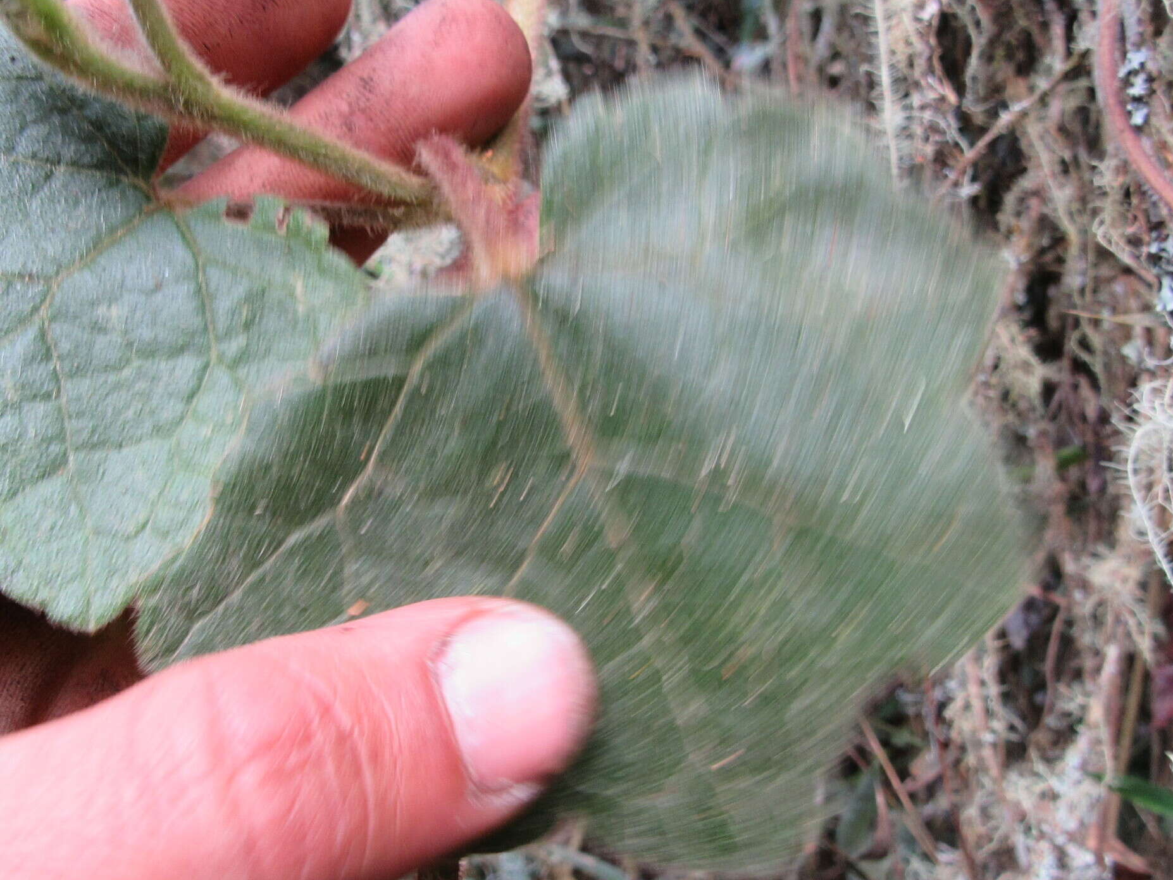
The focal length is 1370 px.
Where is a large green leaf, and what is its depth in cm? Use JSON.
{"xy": [657, 465], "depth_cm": 13.9}
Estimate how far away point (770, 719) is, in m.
0.134
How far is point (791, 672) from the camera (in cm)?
13.3
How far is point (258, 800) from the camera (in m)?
0.129
